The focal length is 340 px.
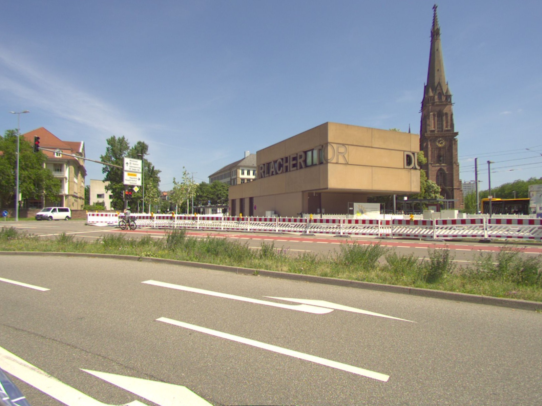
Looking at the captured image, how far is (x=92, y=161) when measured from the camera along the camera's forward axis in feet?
87.8

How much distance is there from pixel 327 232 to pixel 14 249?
15.2 meters

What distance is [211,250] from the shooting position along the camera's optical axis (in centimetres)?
986

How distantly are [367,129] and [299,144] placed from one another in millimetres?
5368

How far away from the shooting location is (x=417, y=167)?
91.5 feet

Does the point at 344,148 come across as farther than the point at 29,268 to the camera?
Yes

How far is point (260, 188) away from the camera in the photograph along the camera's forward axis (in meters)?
34.6

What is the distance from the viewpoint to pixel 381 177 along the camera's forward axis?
86.2 ft

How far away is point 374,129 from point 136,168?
20820 mm

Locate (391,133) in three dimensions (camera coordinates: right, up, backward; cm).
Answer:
(950, 534, -2691)

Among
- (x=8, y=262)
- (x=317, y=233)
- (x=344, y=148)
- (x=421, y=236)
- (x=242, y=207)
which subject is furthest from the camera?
(x=242, y=207)

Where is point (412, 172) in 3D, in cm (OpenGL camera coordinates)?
(1142, 243, -2776)

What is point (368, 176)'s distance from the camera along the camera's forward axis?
25691 millimetres

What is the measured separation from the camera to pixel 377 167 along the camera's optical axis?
85.8 ft

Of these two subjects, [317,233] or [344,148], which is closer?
[317,233]

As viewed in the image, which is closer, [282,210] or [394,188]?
[394,188]

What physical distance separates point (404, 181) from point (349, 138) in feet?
20.1

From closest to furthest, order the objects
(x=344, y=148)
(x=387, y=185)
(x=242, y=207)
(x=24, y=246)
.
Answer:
(x=24, y=246), (x=344, y=148), (x=387, y=185), (x=242, y=207)

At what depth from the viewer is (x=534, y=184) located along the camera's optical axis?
19.6 metres

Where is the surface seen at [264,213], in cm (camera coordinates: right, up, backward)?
(-62, -101, -3362)

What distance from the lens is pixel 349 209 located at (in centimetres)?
2924

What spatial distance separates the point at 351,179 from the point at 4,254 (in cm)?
2069

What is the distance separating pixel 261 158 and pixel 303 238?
17488 mm
